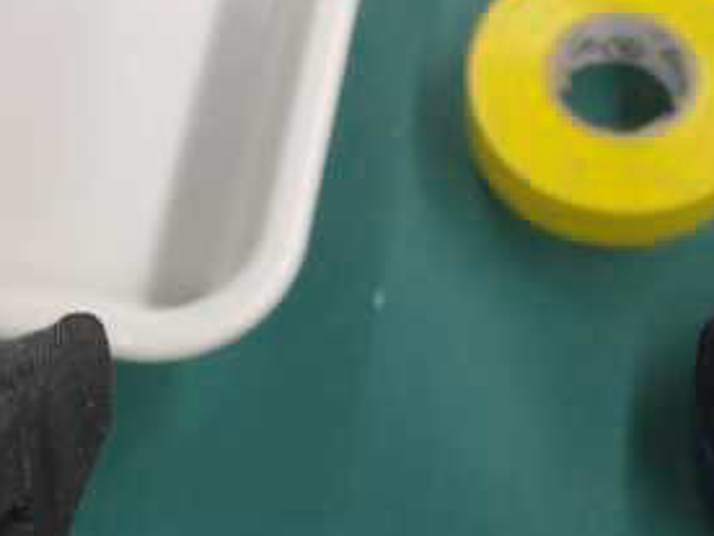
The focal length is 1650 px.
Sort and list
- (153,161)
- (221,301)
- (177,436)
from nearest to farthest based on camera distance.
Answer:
(221,301) < (177,436) < (153,161)

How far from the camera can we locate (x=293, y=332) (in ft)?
1.263

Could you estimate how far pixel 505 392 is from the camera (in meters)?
0.378

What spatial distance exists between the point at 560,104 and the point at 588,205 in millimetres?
29

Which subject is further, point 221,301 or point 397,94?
point 397,94

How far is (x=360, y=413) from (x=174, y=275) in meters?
0.056

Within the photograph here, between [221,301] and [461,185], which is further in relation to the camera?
[461,185]

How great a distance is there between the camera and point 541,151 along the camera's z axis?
0.385 metres

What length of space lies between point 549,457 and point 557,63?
9.7cm

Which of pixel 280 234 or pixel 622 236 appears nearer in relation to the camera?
pixel 280 234

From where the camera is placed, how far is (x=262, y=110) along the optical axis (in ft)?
1.311

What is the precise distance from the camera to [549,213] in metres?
0.387

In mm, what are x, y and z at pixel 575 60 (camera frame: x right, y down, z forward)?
(54, -51, 406)

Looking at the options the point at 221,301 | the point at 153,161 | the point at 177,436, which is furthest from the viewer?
the point at 153,161

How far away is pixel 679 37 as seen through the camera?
397 mm

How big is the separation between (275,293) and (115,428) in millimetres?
58

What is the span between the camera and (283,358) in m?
0.382

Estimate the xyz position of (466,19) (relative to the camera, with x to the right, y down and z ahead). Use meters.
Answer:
(0.028, -0.064, 0.422)

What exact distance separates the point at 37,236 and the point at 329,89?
0.270 ft

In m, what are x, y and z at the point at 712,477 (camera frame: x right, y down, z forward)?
(0.078, 0.046, 0.361)

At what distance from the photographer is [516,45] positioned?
15.65 inches

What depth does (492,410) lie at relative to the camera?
14.79 inches

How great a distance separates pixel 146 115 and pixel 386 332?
0.272 feet
